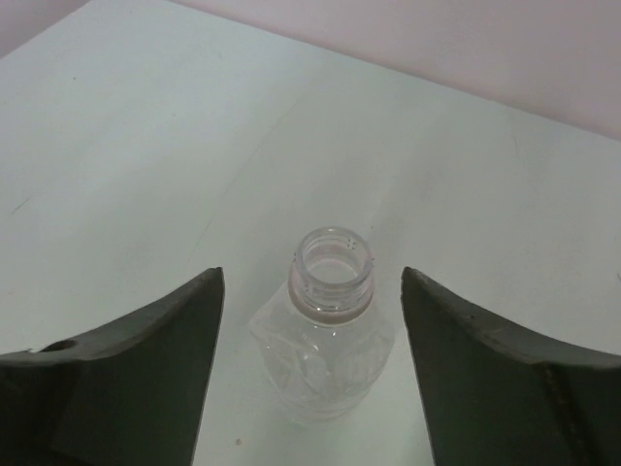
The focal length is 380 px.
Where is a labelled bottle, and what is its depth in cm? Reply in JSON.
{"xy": [347, 347], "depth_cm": 31.2}
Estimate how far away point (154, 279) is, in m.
0.350
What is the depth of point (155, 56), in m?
0.526
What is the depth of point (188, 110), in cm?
46.7
